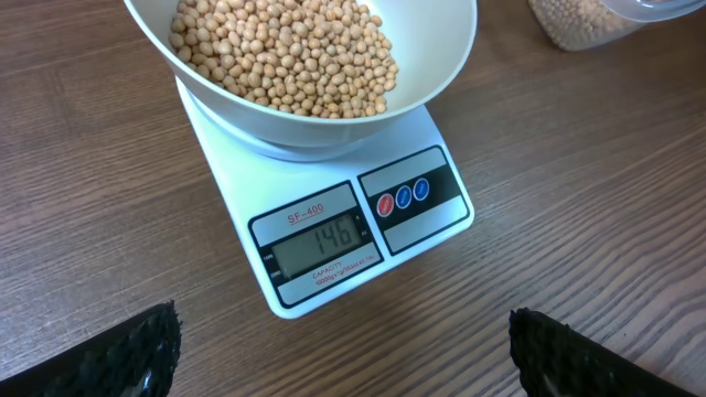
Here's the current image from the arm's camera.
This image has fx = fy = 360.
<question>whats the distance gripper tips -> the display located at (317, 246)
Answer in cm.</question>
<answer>12.2 cm.</answer>
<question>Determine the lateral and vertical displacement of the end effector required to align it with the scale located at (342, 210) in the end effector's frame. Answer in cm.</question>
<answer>0.7 cm to the left, 3.2 cm down.</answer>
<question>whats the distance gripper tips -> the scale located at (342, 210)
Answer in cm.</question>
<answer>13.1 cm.</answer>
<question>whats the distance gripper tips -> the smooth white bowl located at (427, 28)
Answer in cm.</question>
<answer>18.6 cm.</answer>
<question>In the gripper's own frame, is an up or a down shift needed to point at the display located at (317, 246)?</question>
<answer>Down.</answer>
